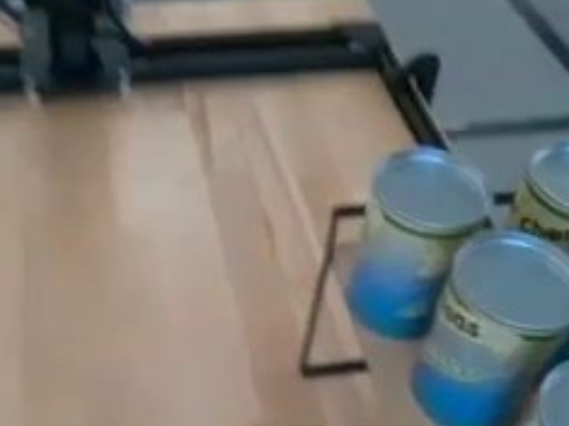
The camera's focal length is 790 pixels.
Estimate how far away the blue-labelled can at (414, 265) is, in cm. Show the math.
Actual size ≈ 11.2 cm
Endpoints: (397, 336), (443, 151)
Size in the image = √((443 - 397)² + (336 - 151)²) = 191 px
Distance from the camera = focal length · actual size / size in the image = 790 · 11.2 / 191 = 46.3 cm
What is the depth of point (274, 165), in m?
0.81
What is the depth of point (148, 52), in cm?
90.4
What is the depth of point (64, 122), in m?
0.85
